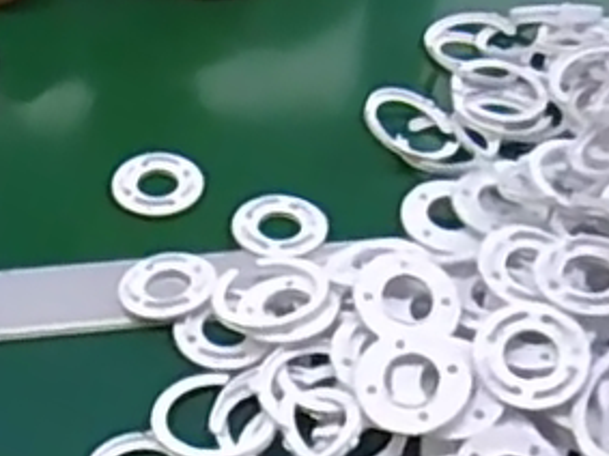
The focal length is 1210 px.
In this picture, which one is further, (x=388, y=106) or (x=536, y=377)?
(x=388, y=106)

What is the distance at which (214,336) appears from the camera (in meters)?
0.530

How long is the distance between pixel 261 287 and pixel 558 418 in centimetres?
13.7

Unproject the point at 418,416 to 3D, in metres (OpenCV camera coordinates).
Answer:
(0.043, 0.072, 0.478)

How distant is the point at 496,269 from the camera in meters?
0.514

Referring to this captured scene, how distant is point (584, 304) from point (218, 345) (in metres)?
0.153

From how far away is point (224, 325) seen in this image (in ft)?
1.744

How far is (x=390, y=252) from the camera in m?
0.531

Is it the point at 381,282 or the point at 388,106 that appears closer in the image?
the point at 381,282

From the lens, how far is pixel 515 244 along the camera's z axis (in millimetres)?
523

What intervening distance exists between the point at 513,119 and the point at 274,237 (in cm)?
15.0

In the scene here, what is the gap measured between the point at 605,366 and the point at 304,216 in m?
0.167

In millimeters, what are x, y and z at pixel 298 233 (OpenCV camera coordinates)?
(-3, 2, 583)

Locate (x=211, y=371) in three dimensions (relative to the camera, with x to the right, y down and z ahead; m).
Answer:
(-0.039, 0.061, 0.519)

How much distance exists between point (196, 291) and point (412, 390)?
0.368 feet

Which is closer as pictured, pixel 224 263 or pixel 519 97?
pixel 224 263

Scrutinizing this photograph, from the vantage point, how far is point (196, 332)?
1.747 feet

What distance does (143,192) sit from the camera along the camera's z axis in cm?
60.7

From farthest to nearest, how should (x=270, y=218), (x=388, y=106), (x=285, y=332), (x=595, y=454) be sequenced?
(x=388, y=106), (x=270, y=218), (x=285, y=332), (x=595, y=454)

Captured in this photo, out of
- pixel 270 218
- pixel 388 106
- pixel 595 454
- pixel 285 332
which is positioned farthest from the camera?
pixel 388 106

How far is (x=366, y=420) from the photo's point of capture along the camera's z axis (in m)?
0.481

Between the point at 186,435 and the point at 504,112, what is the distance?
0.262m

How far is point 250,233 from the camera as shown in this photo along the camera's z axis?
57.7cm
